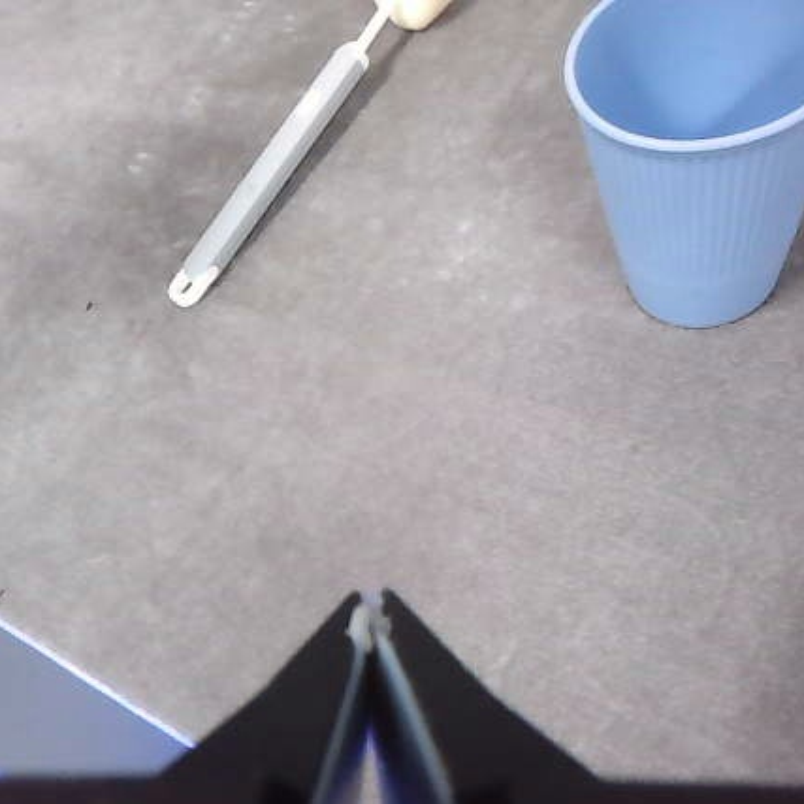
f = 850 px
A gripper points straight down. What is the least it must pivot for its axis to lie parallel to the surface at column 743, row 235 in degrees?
5 degrees
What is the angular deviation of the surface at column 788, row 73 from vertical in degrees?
10 degrees
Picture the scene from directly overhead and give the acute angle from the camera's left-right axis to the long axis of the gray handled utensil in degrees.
53 degrees
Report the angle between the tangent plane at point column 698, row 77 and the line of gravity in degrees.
8 degrees
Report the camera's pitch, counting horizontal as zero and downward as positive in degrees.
55 degrees
